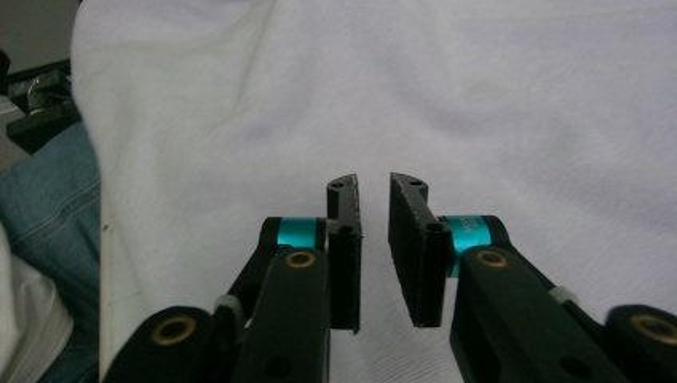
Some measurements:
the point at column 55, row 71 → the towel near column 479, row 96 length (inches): 50.3
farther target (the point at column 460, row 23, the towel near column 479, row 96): point at column 460, row 23
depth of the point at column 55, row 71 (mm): 1024
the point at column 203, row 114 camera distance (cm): 21.0
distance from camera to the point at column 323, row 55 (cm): 22.1
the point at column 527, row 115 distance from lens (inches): 7.2
